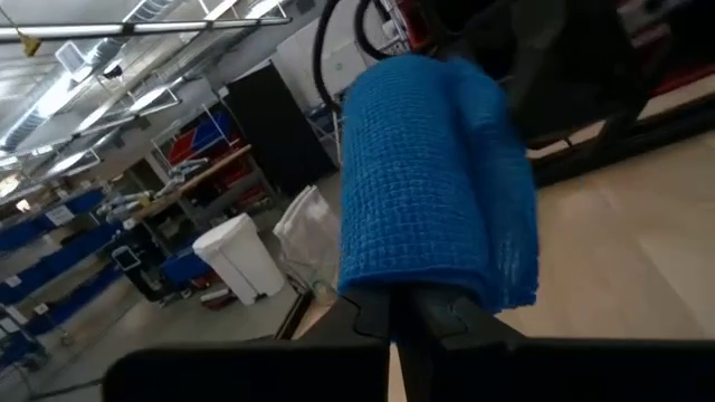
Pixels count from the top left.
Looking through the camera, point (682, 221) is about 0.37m away.
The camera depth at point (239, 236) is 2.55m.
The range from the camera to point (346, 313) is 0.07m.
Looking through the camera, point (552, 67) is about 0.12m away.
The distance of point (346, 313) from point (239, 236) is about 2.63m.
